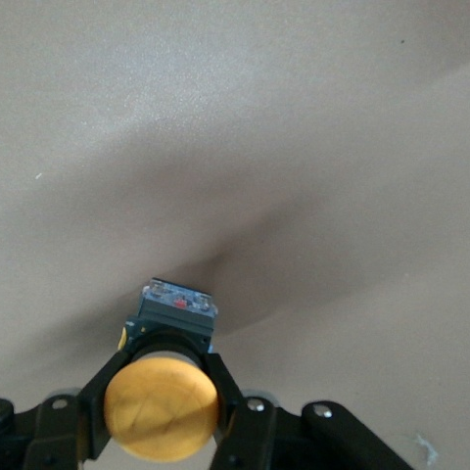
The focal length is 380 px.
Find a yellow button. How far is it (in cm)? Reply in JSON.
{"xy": [160, 400], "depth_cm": 12.1}
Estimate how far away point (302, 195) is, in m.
0.184
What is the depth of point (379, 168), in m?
0.182
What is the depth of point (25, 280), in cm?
19.2
